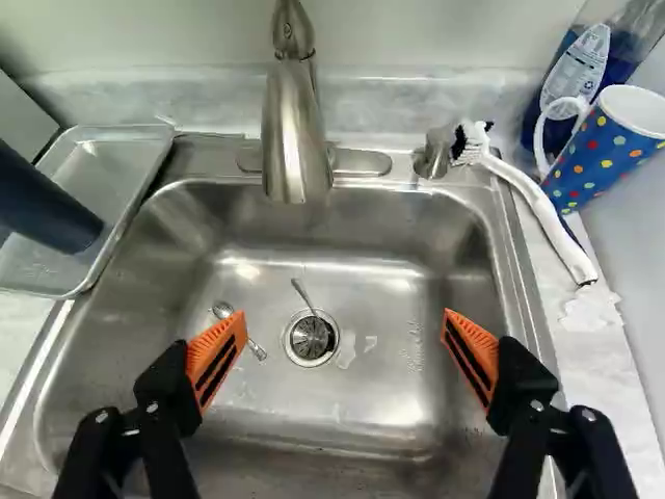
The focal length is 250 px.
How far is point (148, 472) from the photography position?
3.21 inches

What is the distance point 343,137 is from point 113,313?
1.495ft

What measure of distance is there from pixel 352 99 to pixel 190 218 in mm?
355

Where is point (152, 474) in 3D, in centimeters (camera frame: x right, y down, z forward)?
(-6.4, 7.2, 8.1)

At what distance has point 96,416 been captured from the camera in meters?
0.10

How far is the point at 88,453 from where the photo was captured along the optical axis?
0.09 m

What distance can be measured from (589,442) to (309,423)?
0.44 metres

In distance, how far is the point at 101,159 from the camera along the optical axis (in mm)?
448

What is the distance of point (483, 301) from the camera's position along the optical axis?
347 millimetres

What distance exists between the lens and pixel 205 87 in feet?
1.32

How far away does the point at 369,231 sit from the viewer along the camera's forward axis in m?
0.48

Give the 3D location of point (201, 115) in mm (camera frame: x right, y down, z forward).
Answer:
(-253, -257, 444)

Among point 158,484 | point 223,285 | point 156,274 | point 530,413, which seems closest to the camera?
point 158,484

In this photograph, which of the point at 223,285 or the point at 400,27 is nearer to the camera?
the point at 400,27

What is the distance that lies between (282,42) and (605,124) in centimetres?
34.6

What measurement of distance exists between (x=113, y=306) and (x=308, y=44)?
429mm

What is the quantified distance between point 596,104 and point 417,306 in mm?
385

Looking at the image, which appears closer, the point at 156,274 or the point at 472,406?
the point at 472,406

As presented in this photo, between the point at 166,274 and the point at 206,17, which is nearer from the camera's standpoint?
the point at 206,17

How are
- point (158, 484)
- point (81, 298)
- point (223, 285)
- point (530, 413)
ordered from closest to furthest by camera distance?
point (158, 484) < point (530, 413) < point (81, 298) < point (223, 285)

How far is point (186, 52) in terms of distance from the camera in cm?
38.1

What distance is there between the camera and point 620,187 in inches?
12.31

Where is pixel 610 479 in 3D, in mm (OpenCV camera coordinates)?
(88, 73, 76)
